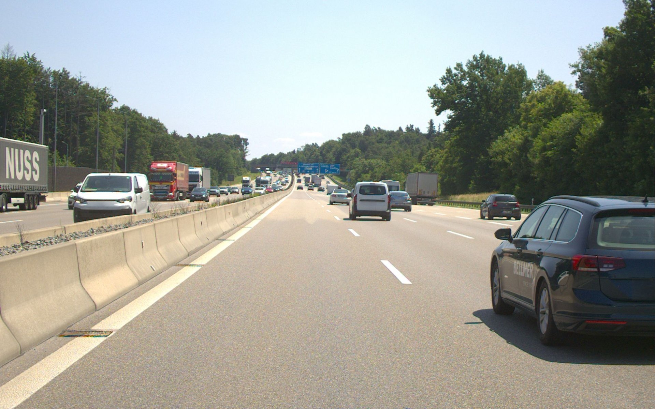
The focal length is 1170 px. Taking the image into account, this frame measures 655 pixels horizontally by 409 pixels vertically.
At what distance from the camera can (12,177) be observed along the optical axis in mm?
62722

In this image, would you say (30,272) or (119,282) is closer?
(30,272)

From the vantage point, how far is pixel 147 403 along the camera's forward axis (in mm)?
8263

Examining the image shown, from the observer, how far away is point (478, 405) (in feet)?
27.3

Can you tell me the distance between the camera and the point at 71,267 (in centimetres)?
1273

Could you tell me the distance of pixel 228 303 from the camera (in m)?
15.3

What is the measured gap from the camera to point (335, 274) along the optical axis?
20.0 meters

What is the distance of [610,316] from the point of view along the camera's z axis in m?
9.18

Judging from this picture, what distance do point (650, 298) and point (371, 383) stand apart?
2240mm

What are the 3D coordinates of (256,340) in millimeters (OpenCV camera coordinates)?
(-682, 1384, 11615)

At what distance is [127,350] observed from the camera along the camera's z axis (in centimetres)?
1069

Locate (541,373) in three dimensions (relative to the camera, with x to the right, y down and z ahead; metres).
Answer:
(1.81, 1.44, 9.79)

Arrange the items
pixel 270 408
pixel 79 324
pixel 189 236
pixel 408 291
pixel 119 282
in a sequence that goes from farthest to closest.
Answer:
pixel 189 236
pixel 408 291
pixel 119 282
pixel 79 324
pixel 270 408

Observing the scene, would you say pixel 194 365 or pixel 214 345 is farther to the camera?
pixel 214 345

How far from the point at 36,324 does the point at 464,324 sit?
15.9ft

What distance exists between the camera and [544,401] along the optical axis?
8.45 meters

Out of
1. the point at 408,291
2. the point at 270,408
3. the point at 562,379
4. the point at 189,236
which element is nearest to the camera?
the point at 270,408

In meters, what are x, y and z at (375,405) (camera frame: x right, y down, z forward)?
(0.35, 1.44, 8.24)

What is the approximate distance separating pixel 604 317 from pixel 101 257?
725 cm

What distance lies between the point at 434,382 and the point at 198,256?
15.1m

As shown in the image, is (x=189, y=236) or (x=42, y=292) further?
(x=189, y=236)

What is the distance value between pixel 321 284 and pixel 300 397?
9798mm

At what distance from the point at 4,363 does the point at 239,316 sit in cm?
458
